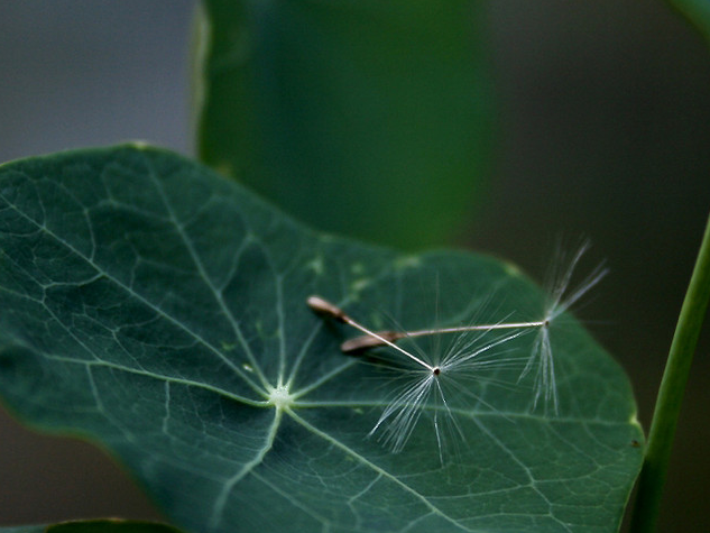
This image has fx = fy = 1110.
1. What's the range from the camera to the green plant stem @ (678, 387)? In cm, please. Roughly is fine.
6 cm
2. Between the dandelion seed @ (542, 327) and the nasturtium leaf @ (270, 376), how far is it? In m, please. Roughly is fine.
0.02 m
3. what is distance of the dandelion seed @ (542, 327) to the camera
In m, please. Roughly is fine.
0.07 m
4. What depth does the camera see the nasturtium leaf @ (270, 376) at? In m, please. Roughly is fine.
0.07 m
